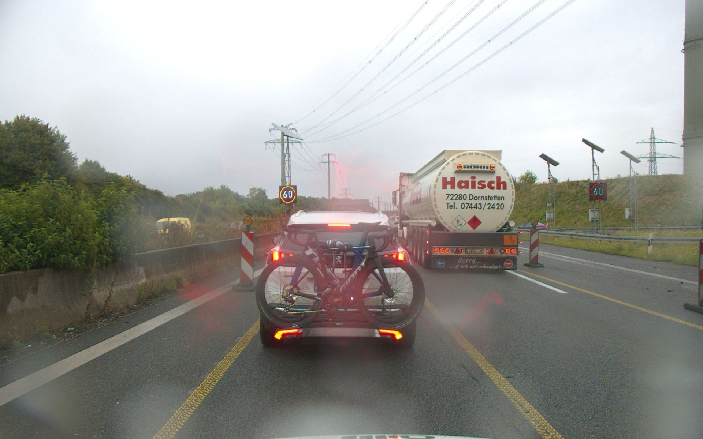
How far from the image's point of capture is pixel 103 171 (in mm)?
76824

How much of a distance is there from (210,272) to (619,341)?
394 inches

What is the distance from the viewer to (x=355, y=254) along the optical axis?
19.4 feet

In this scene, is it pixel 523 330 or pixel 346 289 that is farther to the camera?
pixel 523 330

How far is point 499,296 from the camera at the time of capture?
11614 millimetres

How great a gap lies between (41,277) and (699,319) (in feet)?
32.3

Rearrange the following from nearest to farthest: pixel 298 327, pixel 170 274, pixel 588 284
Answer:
pixel 298 327 → pixel 170 274 → pixel 588 284

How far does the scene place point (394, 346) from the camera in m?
5.77

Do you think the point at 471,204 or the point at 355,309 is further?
the point at 471,204

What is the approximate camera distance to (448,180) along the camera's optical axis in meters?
16.2

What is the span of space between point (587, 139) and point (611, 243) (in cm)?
823

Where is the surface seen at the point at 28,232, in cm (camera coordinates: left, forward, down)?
(421, 759, 20)

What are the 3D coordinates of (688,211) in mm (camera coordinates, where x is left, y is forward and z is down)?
(-33160, 59209, -403)

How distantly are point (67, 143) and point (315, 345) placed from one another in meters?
72.3

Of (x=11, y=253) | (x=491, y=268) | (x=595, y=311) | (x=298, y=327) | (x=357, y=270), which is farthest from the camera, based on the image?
(x=491, y=268)

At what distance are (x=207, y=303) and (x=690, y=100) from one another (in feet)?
268

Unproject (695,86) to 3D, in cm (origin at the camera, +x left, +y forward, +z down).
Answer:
(-4346, 7607, -1583)

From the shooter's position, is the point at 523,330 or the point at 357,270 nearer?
the point at 357,270

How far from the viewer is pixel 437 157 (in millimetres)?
18679

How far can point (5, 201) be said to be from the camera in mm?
8826

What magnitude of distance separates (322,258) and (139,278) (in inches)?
231

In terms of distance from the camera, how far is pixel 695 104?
7621 centimetres

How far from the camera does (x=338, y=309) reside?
5.72m
